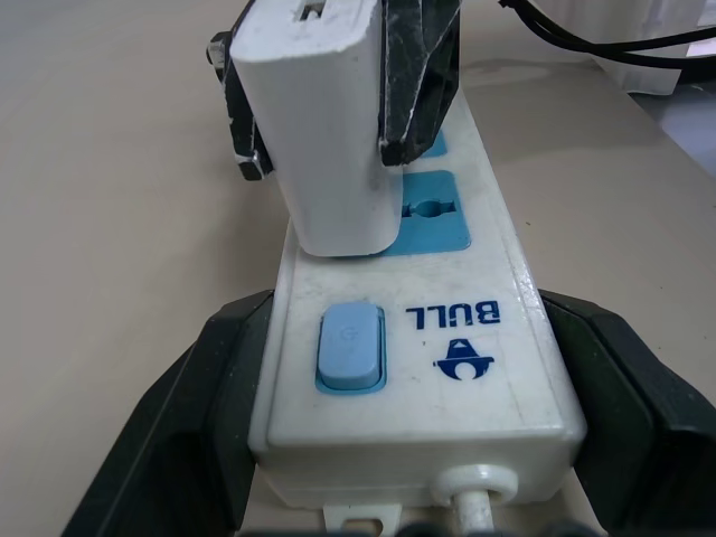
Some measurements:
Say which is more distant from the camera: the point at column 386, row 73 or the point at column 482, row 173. point at column 482, row 173
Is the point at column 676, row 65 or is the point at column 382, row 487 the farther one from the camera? point at column 676, row 65
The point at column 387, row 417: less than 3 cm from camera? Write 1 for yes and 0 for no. 0
